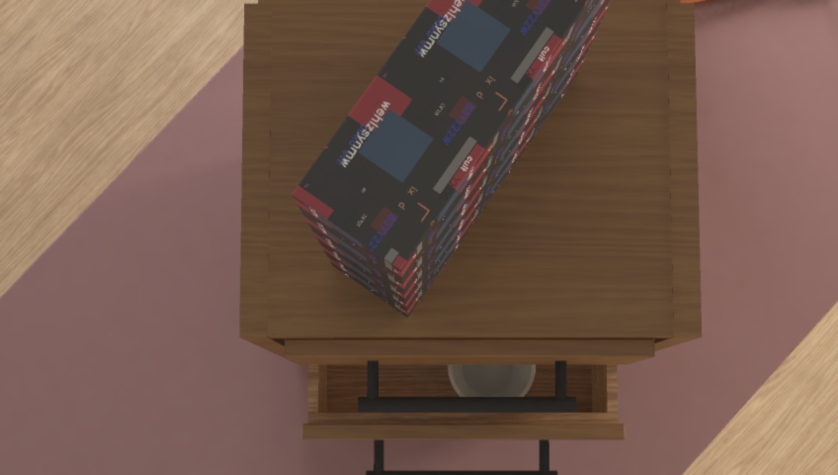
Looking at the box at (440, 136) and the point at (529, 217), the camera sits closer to the box at (440, 136).
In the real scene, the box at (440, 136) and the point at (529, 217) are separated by one foot, point to point.
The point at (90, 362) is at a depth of five feet.
